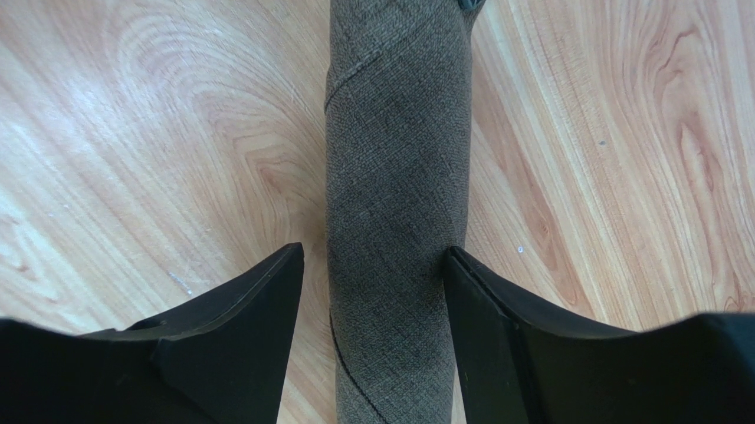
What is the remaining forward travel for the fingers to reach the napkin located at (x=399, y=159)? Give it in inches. 0.5
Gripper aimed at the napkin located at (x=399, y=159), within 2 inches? yes
